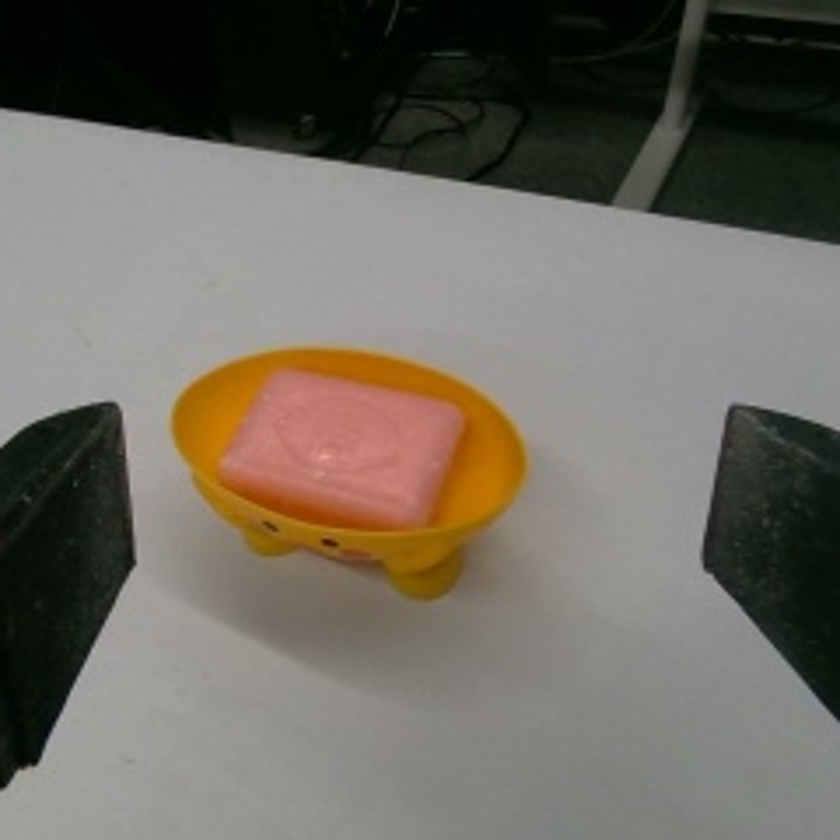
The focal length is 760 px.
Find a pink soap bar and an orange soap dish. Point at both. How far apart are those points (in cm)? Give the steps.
Pink soap bar: pixel (337, 456), depth ~ 25.3 cm
Orange soap dish: pixel (421, 551), depth ~ 23.8 cm
Gap in the image plane ~ 3.9 cm
Depth gap = 25.3 - 23.8 = 1.5 cm
Total distance = sqrt(gap in the image plane**2 + depth gap**2) = sqrt(3.9**2 + 1.5**2) = 4.2 cm
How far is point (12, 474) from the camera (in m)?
0.077
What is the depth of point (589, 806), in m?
0.229
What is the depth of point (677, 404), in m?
0.317
